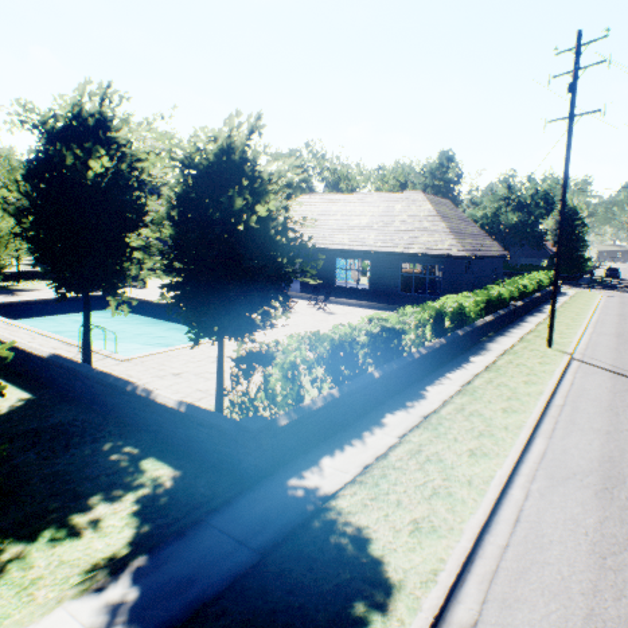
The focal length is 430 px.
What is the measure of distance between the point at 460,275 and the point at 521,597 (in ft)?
70.0

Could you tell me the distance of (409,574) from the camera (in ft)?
17.4

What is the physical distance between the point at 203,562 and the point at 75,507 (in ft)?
8.15

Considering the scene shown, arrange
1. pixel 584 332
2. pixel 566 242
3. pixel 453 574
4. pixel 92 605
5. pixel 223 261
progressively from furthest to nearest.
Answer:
1. pixel 566 242
2. pixel 584 332
3. pixel 223 261
4. pixel 453 574
5. pixel 92 605

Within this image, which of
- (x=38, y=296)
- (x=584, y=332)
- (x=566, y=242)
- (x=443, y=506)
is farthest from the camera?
(x=566, y=242)

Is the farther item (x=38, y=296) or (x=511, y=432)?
(x=38, y=296)

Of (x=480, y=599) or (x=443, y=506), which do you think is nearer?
(x=480, y=599)

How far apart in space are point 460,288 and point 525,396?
1427 cm

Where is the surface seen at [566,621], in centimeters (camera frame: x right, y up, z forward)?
(280, -337, 479)

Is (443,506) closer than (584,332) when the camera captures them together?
Yes

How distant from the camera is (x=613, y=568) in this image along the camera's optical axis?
18.2 ft

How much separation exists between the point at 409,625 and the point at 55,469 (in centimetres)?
624

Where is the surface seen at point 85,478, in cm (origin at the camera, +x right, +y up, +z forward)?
(-373, -267, 754)

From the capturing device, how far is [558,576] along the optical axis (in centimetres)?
542

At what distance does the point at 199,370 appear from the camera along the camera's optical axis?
13.3 metres

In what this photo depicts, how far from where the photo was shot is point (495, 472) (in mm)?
7582

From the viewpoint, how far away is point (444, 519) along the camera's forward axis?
6322 millimetres

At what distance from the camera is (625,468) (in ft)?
26.1

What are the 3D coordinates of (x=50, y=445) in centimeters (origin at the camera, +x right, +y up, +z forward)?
(-486, -241, 853)

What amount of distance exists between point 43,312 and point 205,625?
84.6 ft

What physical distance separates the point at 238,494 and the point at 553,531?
185 inches

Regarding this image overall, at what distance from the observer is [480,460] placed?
7.99 metres

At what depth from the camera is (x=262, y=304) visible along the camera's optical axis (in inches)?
339
